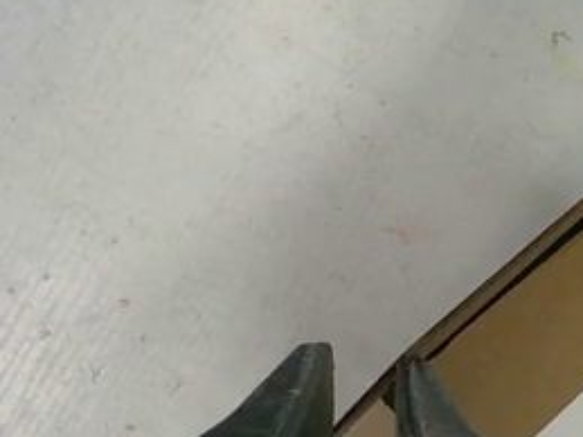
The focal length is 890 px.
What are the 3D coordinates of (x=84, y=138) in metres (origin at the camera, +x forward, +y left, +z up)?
(0.296, 0.066, 0.025)

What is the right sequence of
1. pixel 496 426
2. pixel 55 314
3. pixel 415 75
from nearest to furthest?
pixel 496 426 < pixel 55 314 < pixel 415 75

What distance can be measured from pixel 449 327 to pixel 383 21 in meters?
0.182

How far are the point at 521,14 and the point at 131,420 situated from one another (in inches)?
8.03

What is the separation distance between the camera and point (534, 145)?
0.325m

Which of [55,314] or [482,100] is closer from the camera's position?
[55,314]

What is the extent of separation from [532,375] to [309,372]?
0.197 feet

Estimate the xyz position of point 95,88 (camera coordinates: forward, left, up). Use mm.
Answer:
(300, 63, 42)

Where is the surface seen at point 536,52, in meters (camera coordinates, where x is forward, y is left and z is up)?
(0.333, -0.094, 0.063)

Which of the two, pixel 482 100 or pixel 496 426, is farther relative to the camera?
pixel 482 100

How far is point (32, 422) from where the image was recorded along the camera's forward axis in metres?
0.276

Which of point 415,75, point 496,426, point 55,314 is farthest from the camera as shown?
point 415,75

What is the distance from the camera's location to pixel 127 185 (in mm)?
296

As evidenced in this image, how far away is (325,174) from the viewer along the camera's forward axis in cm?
30.8

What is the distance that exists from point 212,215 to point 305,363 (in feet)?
0.556

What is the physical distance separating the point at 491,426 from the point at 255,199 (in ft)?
0.501

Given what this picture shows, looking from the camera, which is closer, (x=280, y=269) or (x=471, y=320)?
(x=471, y=320)

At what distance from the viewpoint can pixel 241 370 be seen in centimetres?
29.0

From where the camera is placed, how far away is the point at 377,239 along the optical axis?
12.07 inches

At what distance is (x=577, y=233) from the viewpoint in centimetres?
17.5

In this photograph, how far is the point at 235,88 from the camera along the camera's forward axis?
309 mm

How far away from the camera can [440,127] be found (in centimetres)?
31.9
